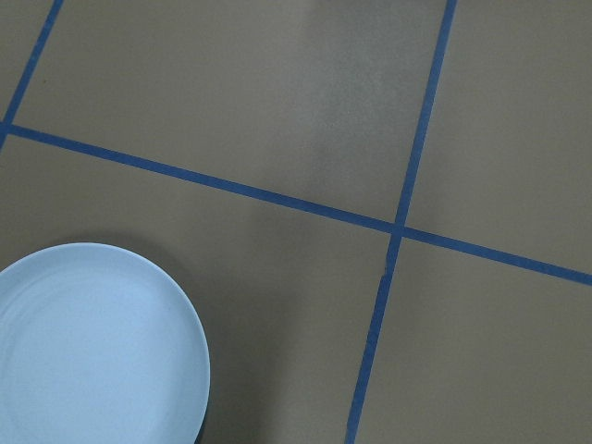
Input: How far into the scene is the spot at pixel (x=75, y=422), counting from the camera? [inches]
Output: 15 in
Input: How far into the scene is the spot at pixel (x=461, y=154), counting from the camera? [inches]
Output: 16 in
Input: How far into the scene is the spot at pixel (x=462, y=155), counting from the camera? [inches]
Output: 16 in
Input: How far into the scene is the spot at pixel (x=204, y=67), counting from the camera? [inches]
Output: 17 in
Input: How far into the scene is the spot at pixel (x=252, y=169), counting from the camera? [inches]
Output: 16 in
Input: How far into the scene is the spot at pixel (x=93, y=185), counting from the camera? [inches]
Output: 16 in
